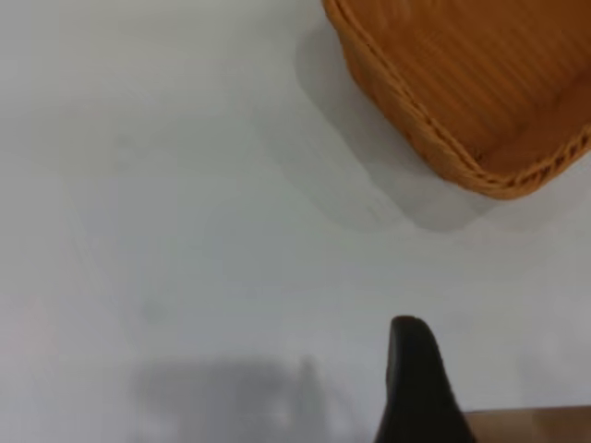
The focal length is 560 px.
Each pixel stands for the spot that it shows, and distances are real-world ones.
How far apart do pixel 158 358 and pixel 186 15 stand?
0.276m

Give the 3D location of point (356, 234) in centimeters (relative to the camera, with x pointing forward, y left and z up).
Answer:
(42.7, -4.2, -0.5)

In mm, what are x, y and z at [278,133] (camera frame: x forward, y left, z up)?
(445, 18, 75)

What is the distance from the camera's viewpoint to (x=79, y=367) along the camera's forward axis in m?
0.386

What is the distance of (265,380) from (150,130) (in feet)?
0.681

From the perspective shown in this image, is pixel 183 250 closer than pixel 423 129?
No

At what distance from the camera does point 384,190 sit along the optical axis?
43.9cm

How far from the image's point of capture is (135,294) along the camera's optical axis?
0.402m

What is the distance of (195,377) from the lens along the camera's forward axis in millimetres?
391

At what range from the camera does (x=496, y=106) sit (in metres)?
0.456

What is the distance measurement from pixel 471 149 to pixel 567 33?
13.6 centimetres

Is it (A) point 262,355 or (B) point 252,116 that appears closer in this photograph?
(A) point 262,355

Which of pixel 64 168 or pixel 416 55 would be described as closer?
pixel 64 168

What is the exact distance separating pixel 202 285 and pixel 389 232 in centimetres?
14.5

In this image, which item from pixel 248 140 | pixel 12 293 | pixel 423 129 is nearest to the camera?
pixel 423 129

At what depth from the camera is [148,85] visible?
1.468 ft

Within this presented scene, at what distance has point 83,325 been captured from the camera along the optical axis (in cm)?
39.4

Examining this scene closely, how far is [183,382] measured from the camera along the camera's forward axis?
0.389m

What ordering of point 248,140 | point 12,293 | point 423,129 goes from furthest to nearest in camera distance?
1. point 248,140
2. point 12,293
3. point 423,129

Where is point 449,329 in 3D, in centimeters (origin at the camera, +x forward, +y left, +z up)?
(41.4, -10.7, -7.4)

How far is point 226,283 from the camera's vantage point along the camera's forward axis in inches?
16.13

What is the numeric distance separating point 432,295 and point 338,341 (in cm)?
7.9

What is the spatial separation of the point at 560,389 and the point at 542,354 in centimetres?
31.5
